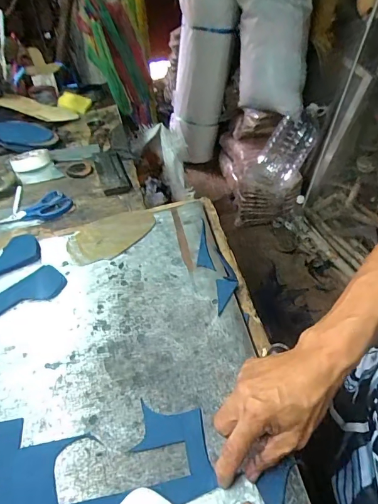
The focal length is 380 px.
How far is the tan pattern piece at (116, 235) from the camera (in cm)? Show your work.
Edge pixels: (66, 251), (155, 221)
True size ≈ 15.3 cm
Size in pixels = sqrt((155 - 66)^2 + (251 - 221)^2) = 94 px
Distance from the camera = focal length * true size / size in pixels = 380 * 15.3 / 94 = 61.9 cm
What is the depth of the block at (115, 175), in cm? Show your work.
Edge pixels: (103, 152), (120, 194)
True size ≈ 9.6 cm
Size in pixels = sqrt((120 - 103)^2 + (194 - 152)^2) = 45 px
Distance from the camera = focal length * true size / size in pixels = 380 * 9.6 / 45 = 81.1 cm
